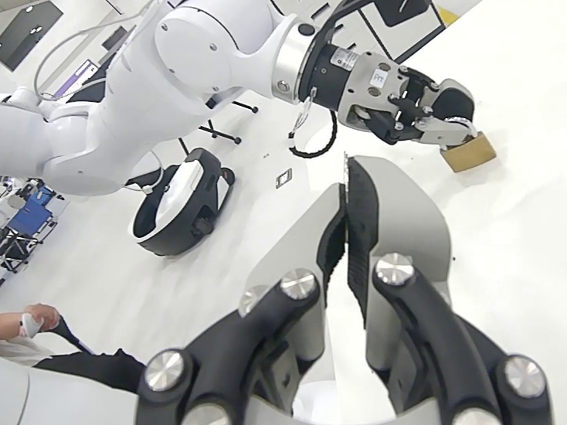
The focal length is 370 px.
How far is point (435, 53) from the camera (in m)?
0.564
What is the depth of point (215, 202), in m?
2.522
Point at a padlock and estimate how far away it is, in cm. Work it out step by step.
Pixel: (469, 152)
Opposite edges: (448, 164), (490, 143)
Span in the image = sqrt((490 - 448)^2 + (164 - 143)^2) = 47 px
Real span ≈ 4.3 cm
Distance from the camera = focal length * real span / span in the image = 370 * 4.3 / 47 = 33.9 cm
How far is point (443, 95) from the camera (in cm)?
34.2
